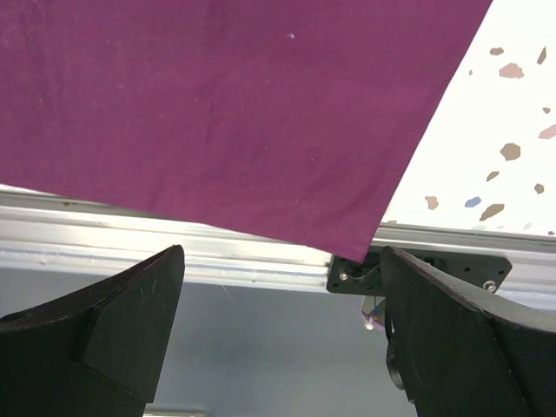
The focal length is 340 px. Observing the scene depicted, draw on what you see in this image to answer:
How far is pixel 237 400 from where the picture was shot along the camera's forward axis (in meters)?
0.57

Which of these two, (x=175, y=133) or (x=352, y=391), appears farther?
(x=352, y=391)

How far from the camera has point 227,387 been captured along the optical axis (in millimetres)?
546

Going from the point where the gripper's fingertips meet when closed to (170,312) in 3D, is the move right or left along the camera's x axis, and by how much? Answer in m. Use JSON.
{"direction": "left", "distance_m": 0.043}

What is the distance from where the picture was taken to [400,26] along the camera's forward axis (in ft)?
0.80

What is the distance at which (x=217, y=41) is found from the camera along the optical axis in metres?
0.25

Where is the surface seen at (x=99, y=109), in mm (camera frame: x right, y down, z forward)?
(-154, -87, 282)

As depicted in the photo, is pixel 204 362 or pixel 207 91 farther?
pixel 204 362

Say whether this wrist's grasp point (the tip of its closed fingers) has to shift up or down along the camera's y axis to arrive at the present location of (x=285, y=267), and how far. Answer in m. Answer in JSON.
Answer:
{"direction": "down", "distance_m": 0.043}

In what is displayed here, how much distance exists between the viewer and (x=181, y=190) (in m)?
0.33

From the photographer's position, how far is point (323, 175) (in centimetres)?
31.6

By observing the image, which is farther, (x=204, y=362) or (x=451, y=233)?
(x=204, y=362)

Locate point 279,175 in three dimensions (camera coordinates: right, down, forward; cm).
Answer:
(-0.5, -3.6, 31.7)

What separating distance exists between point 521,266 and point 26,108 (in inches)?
20.37

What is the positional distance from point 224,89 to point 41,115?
159 mm

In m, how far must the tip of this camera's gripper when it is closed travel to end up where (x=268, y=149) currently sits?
0.17

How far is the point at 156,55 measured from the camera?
0.26m

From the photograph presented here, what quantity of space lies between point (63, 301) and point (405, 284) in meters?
0.10

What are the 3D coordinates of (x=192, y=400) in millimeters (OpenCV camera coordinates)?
(-156, 316, 572)

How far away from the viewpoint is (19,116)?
286 millimetres

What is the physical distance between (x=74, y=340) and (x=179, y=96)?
0.24 metres

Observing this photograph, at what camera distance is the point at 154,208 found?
0.34 m

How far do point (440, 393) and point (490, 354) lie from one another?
0.03m

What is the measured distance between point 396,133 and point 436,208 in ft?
0.32

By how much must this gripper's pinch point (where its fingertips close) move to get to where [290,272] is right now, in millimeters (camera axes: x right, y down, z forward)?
(8, 49, 244)

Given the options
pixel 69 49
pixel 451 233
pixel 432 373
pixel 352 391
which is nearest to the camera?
pixel 432 373

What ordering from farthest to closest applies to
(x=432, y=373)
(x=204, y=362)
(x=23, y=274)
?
(x=204, y=362), (x=23, y=274), (x=432, y=373)
